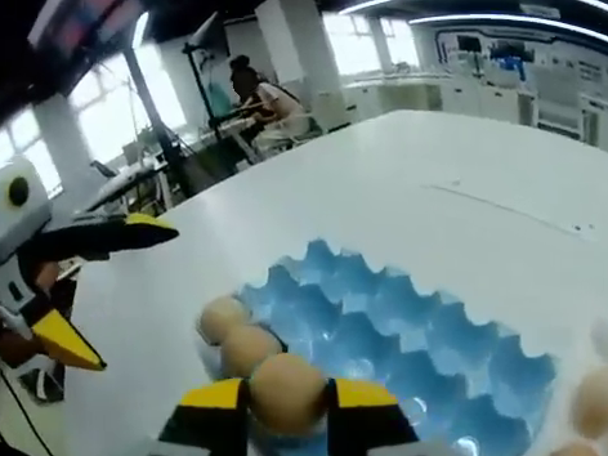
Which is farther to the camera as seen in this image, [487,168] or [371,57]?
[371,57]

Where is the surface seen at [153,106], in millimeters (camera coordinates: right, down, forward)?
(-424, -366, 640)

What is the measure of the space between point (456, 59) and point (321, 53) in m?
3.088

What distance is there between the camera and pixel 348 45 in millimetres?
4545

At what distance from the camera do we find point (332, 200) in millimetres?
403

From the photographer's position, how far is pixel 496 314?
0.169 meters

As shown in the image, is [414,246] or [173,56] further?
[173,56]

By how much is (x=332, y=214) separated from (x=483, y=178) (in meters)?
0.259

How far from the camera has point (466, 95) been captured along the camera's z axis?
1898 mm

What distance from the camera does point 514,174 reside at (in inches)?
13.81

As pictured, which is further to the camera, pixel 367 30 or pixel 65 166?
pixel 367 30

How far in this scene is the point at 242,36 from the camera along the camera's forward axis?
3.727 meters

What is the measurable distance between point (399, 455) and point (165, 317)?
28.4 cm

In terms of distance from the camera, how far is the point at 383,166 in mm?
477

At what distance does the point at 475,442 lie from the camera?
0.088 meters

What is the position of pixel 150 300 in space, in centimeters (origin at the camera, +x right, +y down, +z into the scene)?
(-19.6, 9.0, 29.5)

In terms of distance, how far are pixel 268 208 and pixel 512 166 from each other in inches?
17.67

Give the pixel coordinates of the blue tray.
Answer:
(414,348)
